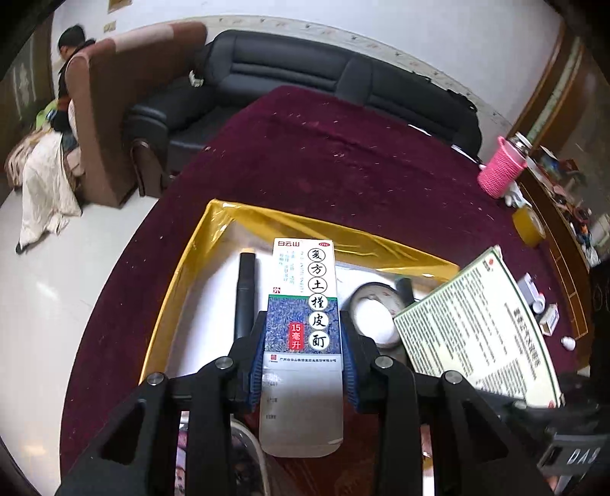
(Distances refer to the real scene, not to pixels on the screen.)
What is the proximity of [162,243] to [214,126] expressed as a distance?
3.314 feet

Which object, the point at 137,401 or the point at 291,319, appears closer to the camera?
the point at 137,401

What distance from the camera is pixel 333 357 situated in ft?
0.31

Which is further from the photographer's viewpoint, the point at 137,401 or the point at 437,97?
the point at 437,97

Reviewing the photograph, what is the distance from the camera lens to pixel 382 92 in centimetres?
103.3

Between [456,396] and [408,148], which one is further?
[408,148]

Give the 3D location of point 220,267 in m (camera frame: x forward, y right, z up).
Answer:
(0.171, -0.064, -0.008)

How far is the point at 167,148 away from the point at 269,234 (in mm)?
1010

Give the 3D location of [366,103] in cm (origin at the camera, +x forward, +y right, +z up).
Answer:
(107.8, 34.8, 86.0)

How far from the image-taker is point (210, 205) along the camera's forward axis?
0.507 ft

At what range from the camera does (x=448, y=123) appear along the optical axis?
110.0 cm

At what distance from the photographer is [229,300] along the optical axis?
160 millimetres

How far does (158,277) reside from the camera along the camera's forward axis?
15.4cm

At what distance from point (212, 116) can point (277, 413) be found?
1267 millimetres

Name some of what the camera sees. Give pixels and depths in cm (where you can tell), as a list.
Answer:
- maroon tablecloth (362, 153): 33.7 cm
- black pen (246, 290): 15.7 cm
- pink knitted cup (501, 172)
- gold-rimmed open box (183, 263): 12.9 cm
- black sofa (305, 76): 100.4 cm
- brown armchair (114, 115)

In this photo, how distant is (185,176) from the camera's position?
0.22 meters

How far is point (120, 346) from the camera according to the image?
0.12m

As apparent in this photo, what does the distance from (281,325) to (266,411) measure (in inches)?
1.52
